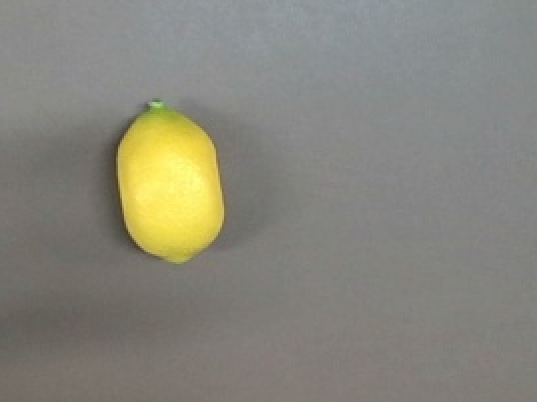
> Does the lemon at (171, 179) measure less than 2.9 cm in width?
no
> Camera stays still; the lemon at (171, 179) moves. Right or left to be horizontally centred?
right
